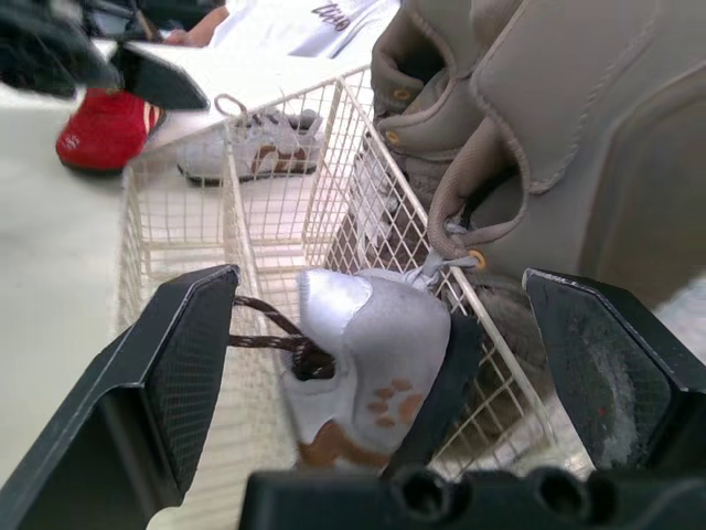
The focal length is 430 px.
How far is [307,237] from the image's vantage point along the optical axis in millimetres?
369

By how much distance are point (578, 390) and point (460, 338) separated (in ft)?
0.21

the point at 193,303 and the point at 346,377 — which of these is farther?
the point at 346,377

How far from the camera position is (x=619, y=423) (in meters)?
0.07

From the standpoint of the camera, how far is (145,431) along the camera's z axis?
0.200 ft

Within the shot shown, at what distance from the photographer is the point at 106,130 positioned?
406mm

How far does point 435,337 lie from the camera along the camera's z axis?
143 mm

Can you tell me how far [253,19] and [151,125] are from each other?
510mm

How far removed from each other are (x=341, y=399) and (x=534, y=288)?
0.08 meters

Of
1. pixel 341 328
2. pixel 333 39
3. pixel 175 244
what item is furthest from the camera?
pixel 333 39

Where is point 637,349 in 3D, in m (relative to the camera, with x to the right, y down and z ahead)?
(0.044, 0.013, 0.066)

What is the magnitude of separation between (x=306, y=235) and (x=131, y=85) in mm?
166

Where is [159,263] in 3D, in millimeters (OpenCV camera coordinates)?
(-154, -4, 341)

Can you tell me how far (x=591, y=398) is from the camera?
7.6 cm

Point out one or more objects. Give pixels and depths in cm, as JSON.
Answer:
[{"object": "small grey-white shoe", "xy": [371, 352], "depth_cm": 14.0}]

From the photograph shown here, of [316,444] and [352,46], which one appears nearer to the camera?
[316,444]

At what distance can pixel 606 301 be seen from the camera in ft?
0.24

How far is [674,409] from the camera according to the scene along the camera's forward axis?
0.06m
